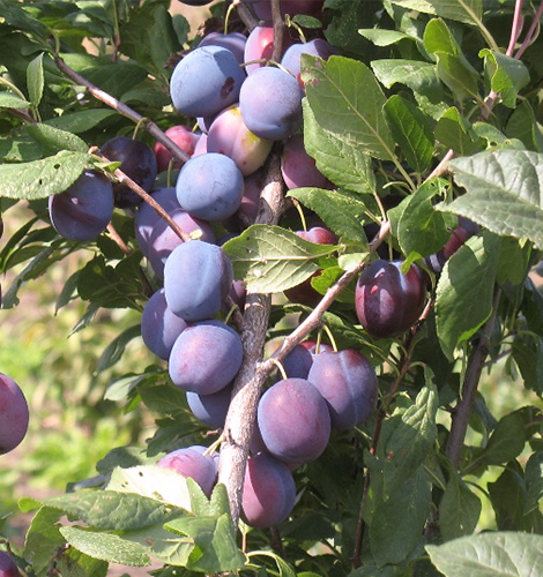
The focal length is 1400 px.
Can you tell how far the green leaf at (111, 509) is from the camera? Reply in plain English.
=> From the lens, the green leaf at (111, 509) is about 25.0 in away.
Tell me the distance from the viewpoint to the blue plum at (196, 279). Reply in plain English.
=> The range from the camera to the blue plum at (196, 279) is 28.0 in.
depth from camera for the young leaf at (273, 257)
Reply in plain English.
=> From the viewpoint of this photo, the young leaf at (273, 257) is 28.9 in away.
